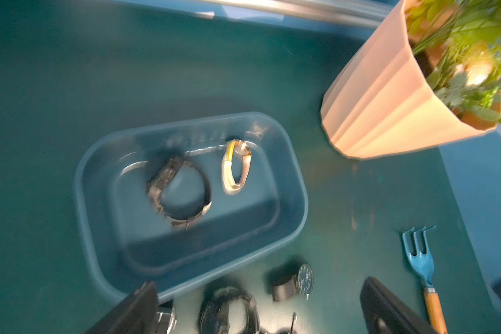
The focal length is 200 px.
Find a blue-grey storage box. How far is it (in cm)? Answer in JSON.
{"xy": [135, 249], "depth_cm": 23.9}
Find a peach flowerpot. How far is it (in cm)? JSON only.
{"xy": [384, 115], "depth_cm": 27.1}
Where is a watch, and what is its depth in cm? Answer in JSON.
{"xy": [297, 284], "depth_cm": 28.7}
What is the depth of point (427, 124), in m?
0.24
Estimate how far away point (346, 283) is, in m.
0.34
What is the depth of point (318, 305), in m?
0.32
